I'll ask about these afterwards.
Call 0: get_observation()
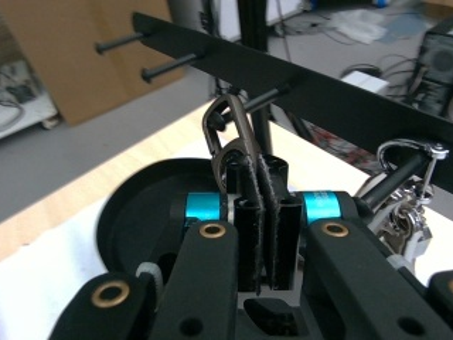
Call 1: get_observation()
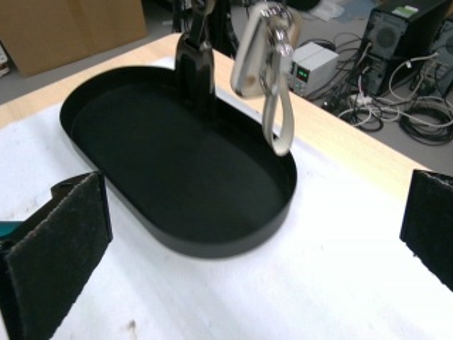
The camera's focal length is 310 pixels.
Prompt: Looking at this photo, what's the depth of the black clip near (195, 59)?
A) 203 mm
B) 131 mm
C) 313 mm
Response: C) 313 mm

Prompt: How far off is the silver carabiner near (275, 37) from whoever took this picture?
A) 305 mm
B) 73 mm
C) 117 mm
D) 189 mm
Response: D) 189 mm

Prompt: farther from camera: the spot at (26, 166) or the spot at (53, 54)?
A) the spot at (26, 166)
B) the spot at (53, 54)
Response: B) the spot at (53, 54)

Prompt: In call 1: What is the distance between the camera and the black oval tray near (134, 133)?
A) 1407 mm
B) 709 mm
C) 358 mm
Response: C) 358 mm

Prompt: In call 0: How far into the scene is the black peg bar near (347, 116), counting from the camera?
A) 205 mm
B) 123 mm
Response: B) 123 mm

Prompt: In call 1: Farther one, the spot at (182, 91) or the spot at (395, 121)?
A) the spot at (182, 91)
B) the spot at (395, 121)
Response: B) the spot at (395, 121)

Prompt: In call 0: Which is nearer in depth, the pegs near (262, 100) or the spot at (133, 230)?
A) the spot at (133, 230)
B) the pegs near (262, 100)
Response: B) the pegs near (262, 100)

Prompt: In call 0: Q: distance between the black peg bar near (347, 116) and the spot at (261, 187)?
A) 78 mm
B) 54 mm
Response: B) 54 mm

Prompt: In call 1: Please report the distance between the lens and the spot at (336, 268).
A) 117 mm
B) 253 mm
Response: B) 253 mm

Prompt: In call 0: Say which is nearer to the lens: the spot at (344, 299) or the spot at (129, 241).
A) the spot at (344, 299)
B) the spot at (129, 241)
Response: A) the spot at (344, 299)

